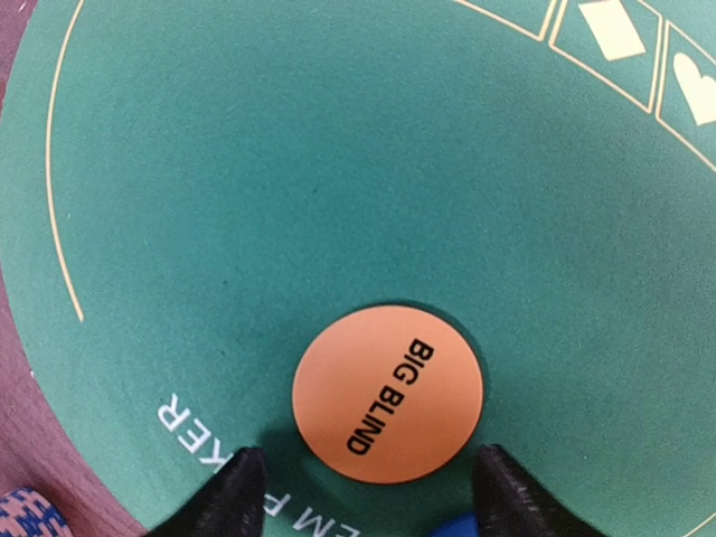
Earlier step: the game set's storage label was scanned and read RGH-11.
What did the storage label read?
It read RGH-11.
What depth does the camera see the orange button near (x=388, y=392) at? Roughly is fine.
Approximately 9 cm.
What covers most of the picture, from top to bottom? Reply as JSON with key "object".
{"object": "green poker mat"}
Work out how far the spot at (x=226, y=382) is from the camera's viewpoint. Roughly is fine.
Approximately 10 cm.
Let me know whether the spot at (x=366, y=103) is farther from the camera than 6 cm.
Yep.
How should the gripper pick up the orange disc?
Grip it gently by its edges.
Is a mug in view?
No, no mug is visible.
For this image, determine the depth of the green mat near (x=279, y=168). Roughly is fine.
Approximately 10 cm.
